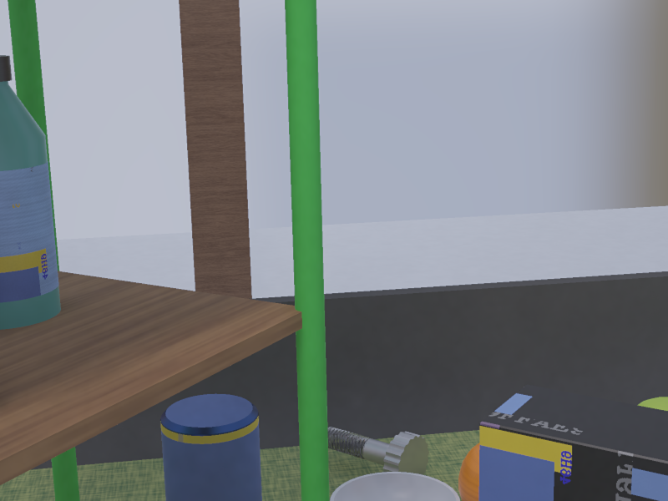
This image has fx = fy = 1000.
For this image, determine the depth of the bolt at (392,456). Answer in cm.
84.7cm
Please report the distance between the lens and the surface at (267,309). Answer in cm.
56.4cm
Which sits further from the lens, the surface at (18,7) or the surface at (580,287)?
the surface at (580,287)
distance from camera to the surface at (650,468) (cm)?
44.3cm
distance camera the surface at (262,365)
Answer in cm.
102.6cm
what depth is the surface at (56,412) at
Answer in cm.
42.2cm
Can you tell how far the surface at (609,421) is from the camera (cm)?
48.2cm
